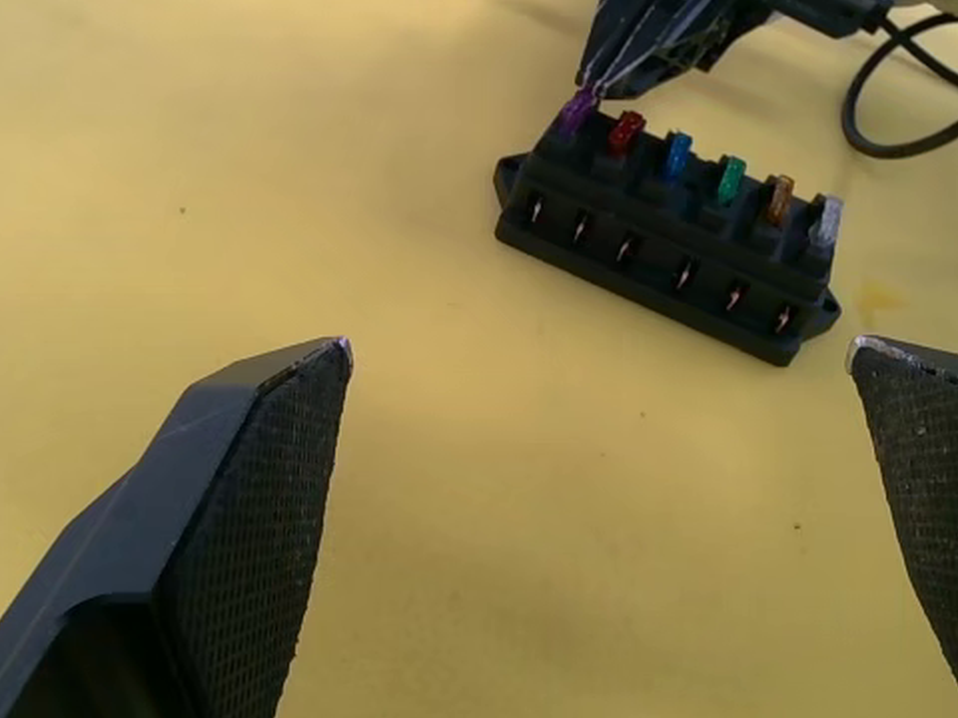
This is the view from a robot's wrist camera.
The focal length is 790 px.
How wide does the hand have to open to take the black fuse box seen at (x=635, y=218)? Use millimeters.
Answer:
Somewhere near 47 millimeters.
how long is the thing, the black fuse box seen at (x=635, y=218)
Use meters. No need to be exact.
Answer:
Somewhere around 0.11 meters.
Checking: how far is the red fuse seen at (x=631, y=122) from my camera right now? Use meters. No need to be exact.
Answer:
Approximately 0.23 meters.
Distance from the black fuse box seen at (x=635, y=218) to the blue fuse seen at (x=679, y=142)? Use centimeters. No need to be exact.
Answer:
Estimated: 3 centimeters.
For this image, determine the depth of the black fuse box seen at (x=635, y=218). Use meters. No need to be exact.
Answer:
Its depth is about 0.22 meters.
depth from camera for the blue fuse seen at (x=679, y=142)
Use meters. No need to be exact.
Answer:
Estimated at 0.23 meters.
